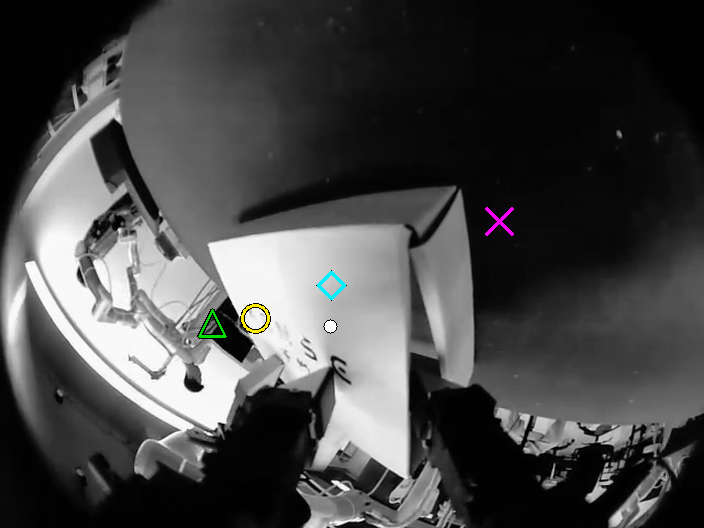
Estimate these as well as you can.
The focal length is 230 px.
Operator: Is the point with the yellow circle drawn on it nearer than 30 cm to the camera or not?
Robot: yes
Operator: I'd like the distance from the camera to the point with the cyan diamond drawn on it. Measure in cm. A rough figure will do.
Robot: roughly 8 cm
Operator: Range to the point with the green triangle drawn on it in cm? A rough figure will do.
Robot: roughly 156 cm
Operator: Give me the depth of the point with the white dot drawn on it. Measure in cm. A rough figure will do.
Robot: roughly 10 cm
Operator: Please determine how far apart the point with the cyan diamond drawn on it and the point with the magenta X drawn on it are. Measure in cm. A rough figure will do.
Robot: roughly 7 cm
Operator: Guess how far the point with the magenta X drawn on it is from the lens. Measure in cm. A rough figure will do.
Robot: roughly 8 cm
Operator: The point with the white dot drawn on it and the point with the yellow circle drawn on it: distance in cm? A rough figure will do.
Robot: roughly 9 cm
